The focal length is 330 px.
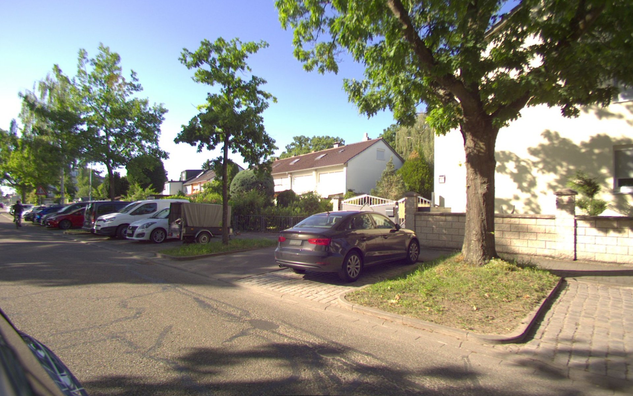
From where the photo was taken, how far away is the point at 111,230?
14.6 metres

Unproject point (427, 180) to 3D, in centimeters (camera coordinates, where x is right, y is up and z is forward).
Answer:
(1033, 145, 2926)

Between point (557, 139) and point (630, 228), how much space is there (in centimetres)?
413

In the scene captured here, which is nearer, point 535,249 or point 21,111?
point 535,249

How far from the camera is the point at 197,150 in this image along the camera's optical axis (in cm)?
1101

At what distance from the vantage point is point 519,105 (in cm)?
569

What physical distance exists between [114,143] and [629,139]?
21.8 meters

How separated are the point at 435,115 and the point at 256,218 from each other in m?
13.1

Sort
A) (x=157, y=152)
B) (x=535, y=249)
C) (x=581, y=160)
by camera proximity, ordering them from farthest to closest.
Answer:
1. (x=157, y=152)
2. (x=581, y=160)
3. (x=535, y=249)

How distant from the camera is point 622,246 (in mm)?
7766

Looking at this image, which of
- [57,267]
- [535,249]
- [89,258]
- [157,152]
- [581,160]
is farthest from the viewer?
[157,152]

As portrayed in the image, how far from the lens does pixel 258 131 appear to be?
10.7m

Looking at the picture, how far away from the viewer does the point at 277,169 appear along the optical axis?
42.8 m

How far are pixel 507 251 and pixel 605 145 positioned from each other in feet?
20.0

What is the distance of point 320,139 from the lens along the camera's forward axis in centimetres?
6811

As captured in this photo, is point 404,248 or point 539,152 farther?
point 539,152

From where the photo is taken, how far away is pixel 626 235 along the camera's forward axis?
25.4ft

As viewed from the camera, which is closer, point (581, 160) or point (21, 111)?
point (581, 160)

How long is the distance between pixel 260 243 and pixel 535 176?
9808 mm

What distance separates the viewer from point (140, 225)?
13233mm

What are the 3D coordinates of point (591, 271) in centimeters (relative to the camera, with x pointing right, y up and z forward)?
(596, -154, 699)

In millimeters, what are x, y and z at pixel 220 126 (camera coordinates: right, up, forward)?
(-3004, 2251, 10844)

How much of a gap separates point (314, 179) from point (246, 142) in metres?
23.3
